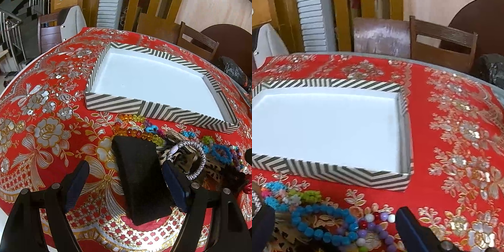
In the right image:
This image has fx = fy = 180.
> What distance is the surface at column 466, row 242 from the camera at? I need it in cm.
16.1 centimeters
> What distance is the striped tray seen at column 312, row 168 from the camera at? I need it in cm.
19.1 centimeters
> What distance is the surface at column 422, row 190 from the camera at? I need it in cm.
21.3 centimeters
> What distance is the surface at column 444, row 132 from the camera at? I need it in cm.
31.5 centimeters
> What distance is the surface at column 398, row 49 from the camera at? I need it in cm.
99.0 centimeters
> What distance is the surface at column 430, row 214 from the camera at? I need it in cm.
18.8 centimeters
